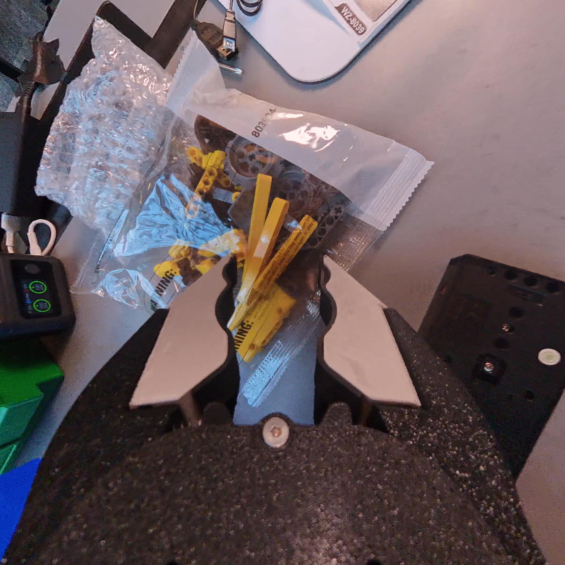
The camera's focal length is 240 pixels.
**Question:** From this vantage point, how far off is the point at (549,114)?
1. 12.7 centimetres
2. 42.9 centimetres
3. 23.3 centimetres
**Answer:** 1

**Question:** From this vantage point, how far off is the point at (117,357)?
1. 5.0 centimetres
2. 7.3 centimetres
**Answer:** 2

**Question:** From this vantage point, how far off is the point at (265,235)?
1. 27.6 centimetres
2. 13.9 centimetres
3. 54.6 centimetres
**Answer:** 2

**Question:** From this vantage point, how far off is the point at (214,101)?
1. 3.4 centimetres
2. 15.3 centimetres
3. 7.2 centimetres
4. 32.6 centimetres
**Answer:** 2

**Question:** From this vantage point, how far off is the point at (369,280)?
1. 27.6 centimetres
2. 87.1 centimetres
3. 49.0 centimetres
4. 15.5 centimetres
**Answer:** 4

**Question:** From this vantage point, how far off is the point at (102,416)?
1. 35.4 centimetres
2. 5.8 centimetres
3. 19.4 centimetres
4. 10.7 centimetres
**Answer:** 2

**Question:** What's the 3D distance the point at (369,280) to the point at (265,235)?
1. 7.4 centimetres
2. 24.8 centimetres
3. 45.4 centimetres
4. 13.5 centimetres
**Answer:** 1

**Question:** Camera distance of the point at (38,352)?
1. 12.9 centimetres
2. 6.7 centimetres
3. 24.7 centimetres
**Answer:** 3

